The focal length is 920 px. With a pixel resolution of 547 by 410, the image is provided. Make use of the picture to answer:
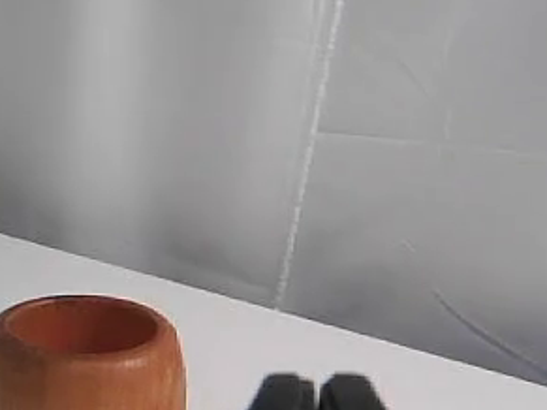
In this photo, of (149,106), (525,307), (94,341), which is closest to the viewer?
(94,341)

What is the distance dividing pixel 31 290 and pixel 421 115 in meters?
0.366

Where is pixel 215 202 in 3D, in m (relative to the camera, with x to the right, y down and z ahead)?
(-0.056, -0.003, 0.897)

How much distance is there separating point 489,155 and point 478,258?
0.310 feet

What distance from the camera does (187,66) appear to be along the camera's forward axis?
34.37 inches

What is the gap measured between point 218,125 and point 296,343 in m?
0.238

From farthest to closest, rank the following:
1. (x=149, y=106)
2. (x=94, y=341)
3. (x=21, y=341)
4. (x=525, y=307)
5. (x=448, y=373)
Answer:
(x=149, y=106) → (x=525, y=307) → (x=448, y=373) → (x=94, y=341) → (x=21, y=341)

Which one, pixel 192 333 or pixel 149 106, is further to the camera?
pixel 149 106

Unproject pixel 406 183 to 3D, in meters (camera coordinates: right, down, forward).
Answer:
(0.120, -0.019, 0.831)

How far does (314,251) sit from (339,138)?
4.43 inches

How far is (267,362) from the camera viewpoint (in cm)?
70.8

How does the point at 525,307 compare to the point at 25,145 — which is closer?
the point at 525,307

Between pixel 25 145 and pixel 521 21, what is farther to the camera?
pixel 25 145

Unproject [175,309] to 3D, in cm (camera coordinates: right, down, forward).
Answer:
(-8.2, 8.8, 78.1)

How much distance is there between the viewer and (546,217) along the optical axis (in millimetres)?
791

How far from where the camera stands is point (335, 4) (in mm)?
814

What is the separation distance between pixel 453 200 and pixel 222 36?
257mm

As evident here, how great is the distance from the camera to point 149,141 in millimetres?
907

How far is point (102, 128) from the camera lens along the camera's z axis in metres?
0.922

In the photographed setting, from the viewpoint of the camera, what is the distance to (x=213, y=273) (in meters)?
0.918

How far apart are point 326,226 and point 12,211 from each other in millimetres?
345

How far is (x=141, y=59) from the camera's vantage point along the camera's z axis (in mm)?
888

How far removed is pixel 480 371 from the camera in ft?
2.426
